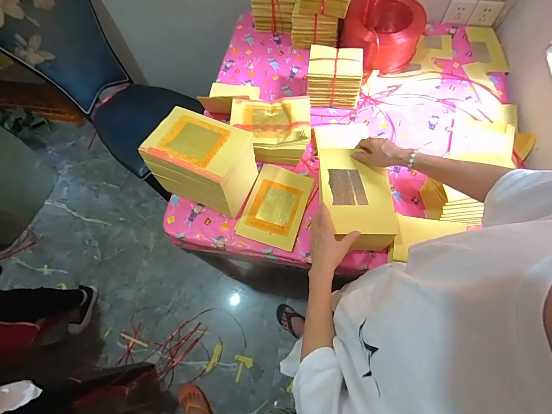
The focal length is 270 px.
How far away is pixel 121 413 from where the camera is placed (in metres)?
1.195

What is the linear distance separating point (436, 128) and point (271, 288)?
1.036 meters

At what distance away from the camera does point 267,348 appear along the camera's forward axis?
1306mm

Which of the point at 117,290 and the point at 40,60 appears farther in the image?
the point at 117,290

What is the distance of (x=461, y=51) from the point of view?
94.4 cm

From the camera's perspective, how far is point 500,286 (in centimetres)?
20.0

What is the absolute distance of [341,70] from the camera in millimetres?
834

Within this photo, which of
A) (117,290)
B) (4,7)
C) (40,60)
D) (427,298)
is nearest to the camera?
(427,298)

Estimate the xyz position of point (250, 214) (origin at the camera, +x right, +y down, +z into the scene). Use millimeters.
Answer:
(-70, 20, 763)

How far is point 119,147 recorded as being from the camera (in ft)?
3.898

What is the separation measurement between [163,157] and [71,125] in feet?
5.813

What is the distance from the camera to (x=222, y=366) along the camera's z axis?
127.8 cm

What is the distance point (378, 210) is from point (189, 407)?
3.903ft

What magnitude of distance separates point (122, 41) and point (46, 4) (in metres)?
0.340

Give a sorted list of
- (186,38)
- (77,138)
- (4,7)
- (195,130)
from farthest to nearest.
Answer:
(77,138)
(186,38)
(4,7)
(195,130)

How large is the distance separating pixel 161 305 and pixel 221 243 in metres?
0.879

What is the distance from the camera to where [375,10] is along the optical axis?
94.7cm

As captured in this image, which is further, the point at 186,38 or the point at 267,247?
the point at 186,38

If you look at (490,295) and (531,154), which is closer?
(490,295)

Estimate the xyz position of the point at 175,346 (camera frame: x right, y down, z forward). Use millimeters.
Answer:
(-481, 664, 1312)

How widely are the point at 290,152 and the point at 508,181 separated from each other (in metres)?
0.482

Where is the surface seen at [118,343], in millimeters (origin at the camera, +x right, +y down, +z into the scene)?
(-756, 654, 1316)

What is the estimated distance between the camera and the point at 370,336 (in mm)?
283
